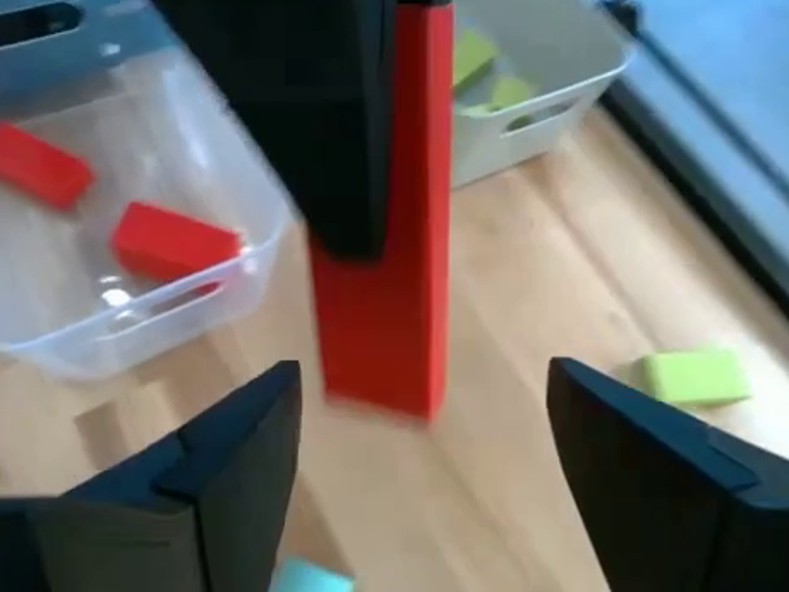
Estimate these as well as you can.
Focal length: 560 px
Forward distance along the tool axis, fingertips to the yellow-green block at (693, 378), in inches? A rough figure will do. Looks like 7 in.
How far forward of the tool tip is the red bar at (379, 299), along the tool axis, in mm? 36 mm.
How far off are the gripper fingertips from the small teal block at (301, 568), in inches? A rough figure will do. Around 7 in to the small teal block at (301, 568).
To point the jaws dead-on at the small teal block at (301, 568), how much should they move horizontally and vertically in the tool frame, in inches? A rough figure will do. The sideways and vertical offset from the gripper's axis to the small teal block at (301, 568) is 2 in left and 6 in down.
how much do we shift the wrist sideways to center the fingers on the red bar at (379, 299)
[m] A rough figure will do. 0.01 m left.
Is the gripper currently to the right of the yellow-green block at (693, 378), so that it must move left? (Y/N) N
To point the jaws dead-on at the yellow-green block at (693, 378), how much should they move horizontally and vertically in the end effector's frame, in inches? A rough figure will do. The in-plane displacement from the gripper axis to the yellow-green block at (693, 378) amounts to 7 in right and 4 in down.
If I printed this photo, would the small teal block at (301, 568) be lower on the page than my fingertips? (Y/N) Y.
